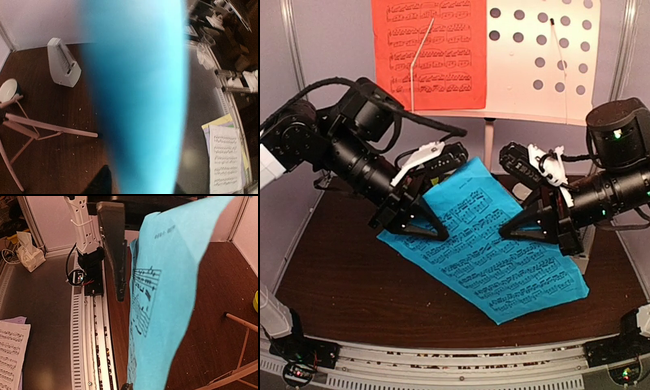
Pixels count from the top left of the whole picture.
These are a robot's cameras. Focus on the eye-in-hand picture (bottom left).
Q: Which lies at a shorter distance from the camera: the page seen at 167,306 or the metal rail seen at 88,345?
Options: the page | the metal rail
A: the page
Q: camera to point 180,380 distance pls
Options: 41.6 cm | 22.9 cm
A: 41.6 cm
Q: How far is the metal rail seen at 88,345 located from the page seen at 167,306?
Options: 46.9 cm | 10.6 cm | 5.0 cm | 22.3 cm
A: 46.9 cm
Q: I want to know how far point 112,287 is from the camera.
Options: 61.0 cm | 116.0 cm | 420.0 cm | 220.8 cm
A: 61.0 cm
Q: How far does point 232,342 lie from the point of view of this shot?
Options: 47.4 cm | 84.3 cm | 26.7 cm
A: 47.4 cm
